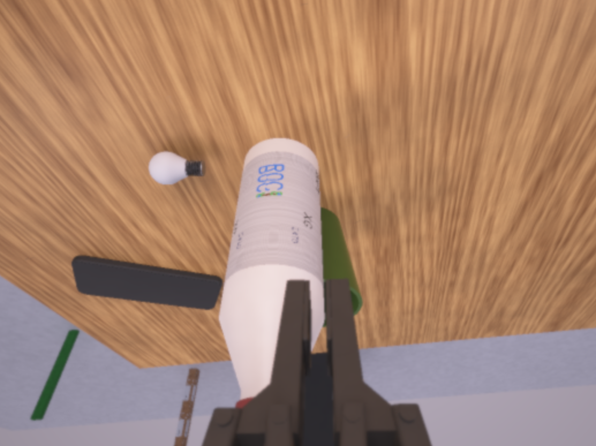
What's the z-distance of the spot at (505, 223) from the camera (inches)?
I'd say 13.4 in.
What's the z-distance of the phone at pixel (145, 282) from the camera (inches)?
I'd say 16.1 in.
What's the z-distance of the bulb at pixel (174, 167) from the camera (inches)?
I'd say 10.5 in.
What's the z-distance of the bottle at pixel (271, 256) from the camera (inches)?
I'd say 7.9 in.
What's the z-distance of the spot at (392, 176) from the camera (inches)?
I'd say 11.6 in.
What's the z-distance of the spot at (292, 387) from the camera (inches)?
I'd say 4.4 in.
